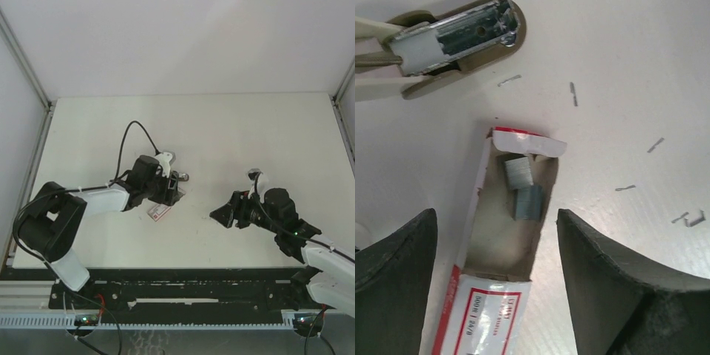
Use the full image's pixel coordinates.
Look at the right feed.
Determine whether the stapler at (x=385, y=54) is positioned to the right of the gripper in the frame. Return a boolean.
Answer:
False
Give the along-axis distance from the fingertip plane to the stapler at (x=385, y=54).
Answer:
Around 2.9 cm
